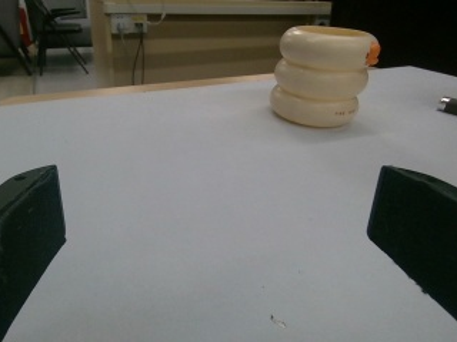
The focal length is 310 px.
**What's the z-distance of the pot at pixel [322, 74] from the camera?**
329 millimeters.

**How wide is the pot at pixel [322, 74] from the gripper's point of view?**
98 millimeters.

